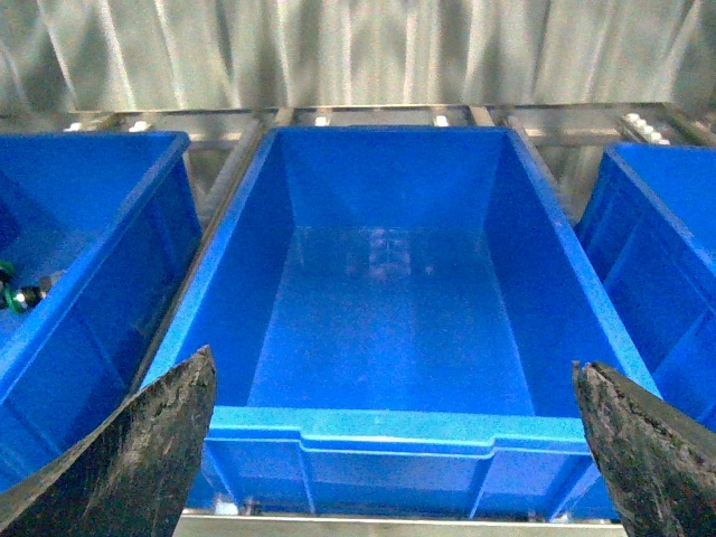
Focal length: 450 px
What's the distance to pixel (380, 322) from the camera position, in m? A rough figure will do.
It's roughly 0.60 m from the lens.
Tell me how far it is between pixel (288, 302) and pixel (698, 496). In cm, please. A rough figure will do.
It's about 58 cm.
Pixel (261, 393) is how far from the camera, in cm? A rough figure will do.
The depth is 51 cm.
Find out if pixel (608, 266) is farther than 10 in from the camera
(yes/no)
yes
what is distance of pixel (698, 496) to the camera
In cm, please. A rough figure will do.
Looks like 7 cm.
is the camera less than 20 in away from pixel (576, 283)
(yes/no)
yes
